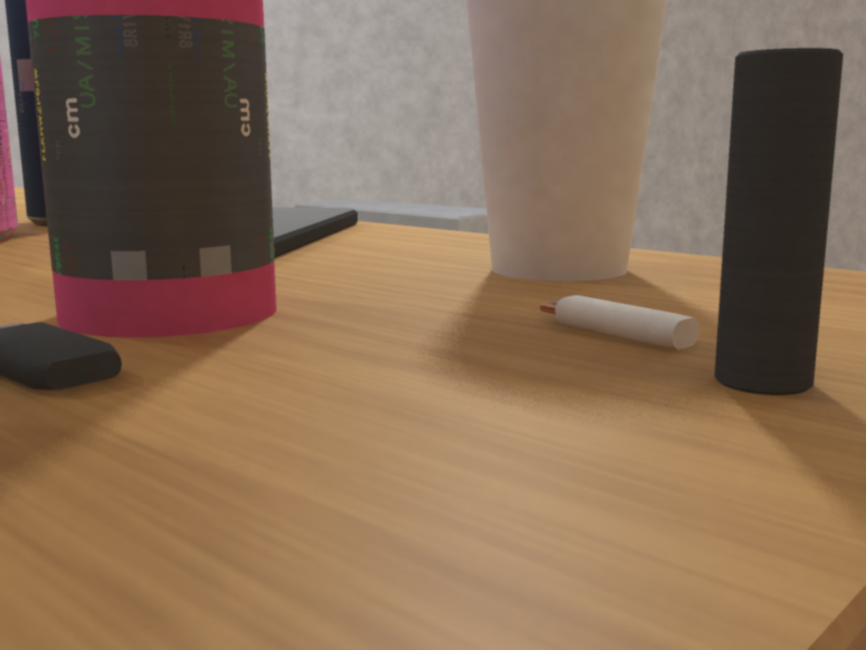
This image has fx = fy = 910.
The object referred to as the cylinder seen at (776, 217) is roughly 3 inches long.
The plug seen at (625, 321) and the cylinder seen at (776, 217) are 2 inches apart.
The estimated depth of the plug seen at (625, 321) from the camera is 9 inches.
The estimated depth of the cylinder seen at (776, 217) from the camera is 7 inches.
